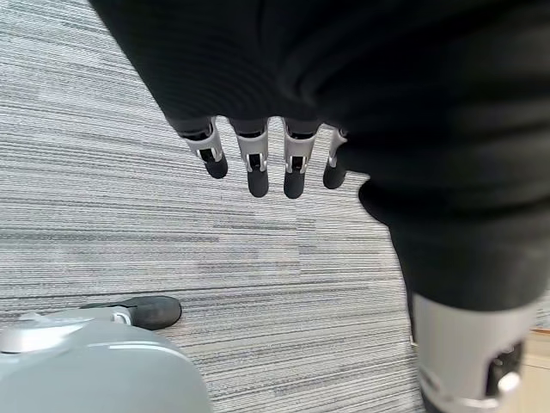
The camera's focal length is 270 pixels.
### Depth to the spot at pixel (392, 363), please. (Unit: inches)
roughly 26.3 inches

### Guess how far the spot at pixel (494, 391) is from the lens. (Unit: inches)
roughly 2.9 inches

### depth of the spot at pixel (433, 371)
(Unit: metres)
roughly 0.082 metres

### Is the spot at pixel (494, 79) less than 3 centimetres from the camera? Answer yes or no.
no

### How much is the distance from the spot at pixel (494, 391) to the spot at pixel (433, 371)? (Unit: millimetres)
roughly 15 millimetres

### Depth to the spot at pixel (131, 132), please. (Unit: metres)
roughly 0.547 metres

